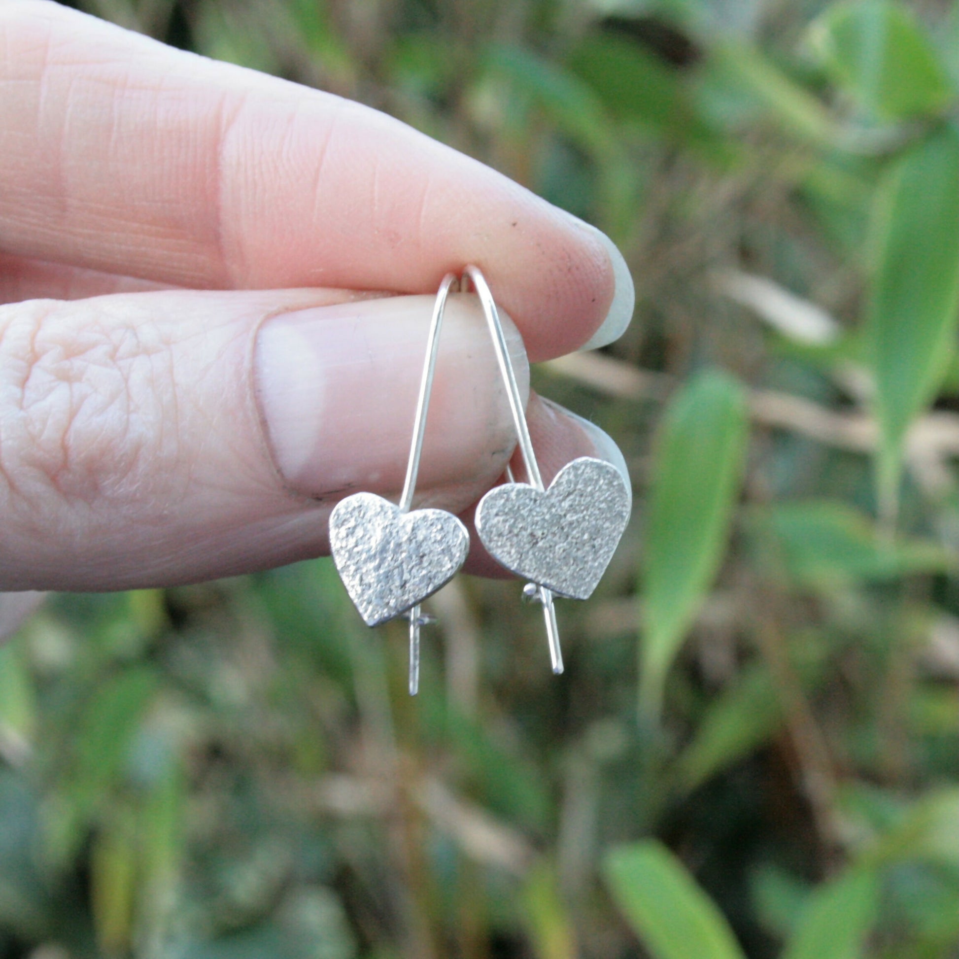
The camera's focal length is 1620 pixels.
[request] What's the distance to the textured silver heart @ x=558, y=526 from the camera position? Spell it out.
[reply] Ten centimetres
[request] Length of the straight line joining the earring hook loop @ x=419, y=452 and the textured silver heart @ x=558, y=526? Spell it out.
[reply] One centimetre
